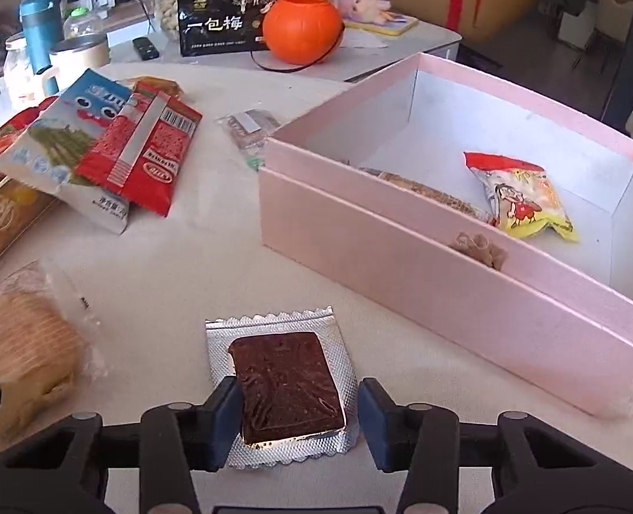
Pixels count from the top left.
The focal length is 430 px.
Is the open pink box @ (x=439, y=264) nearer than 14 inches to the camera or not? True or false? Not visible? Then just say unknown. true
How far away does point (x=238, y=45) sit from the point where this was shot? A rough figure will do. Approximately 33 inches.
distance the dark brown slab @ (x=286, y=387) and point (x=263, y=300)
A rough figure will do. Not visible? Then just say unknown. Roughly 3 inches.
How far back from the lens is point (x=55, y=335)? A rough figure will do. Maybe 6 inches.
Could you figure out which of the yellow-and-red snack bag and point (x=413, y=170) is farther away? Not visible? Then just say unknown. Point (x=413, y=170) sits farther back.
